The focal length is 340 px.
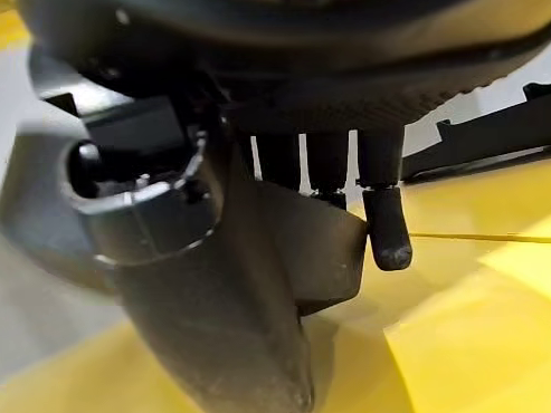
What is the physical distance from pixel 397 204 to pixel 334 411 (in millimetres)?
81

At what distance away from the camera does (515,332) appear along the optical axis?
10.8 centimetres

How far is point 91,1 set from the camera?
4.4 centimetres

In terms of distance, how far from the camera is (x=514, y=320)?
113 mm

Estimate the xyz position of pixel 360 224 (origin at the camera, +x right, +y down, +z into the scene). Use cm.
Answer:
(2.9, 0.6, 11.4)

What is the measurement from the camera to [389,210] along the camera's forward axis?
136 millimetres

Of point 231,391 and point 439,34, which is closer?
point 439,34

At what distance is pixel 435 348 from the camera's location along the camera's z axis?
0.383 ft

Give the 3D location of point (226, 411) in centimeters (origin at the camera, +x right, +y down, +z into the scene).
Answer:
(-1.1, 4.7, 7.5)

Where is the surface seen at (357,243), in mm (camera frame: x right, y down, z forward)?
(28, 13, 112)

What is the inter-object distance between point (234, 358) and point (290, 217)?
34mm

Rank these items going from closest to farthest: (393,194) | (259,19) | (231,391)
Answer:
(259,19)
(231,391)
(393,194)

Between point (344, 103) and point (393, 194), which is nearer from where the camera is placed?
point (344, 103)

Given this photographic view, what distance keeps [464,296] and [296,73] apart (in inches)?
4.97

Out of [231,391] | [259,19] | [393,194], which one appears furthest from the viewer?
[393,194]

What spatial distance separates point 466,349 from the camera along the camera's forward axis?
11.0cm

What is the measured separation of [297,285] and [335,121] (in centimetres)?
4.1

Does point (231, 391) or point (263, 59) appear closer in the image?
point (263, 59)

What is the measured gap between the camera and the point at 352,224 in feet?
0.352

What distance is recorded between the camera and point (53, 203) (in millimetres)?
59

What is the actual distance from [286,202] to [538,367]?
8.9 cm

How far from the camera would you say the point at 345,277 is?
0.107 m

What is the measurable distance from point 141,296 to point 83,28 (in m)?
0.040
